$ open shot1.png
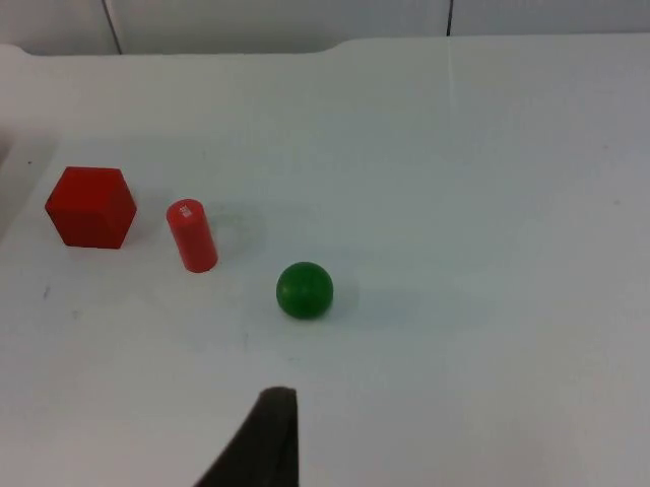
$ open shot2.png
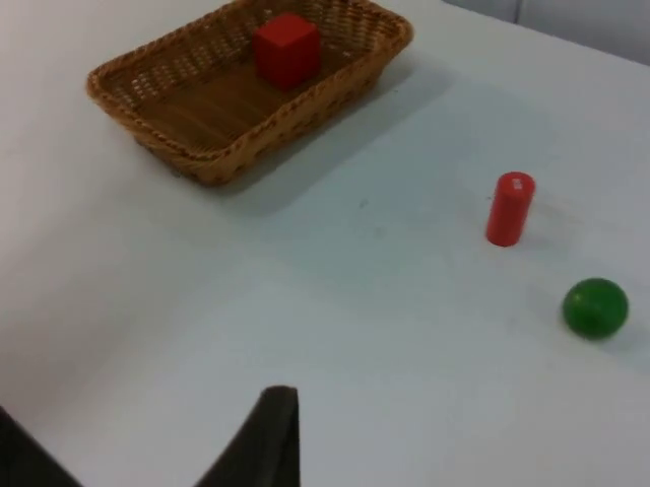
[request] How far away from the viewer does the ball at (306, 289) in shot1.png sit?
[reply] ~45.4 centimeters
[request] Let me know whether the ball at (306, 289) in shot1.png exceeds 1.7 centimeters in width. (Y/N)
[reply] Y
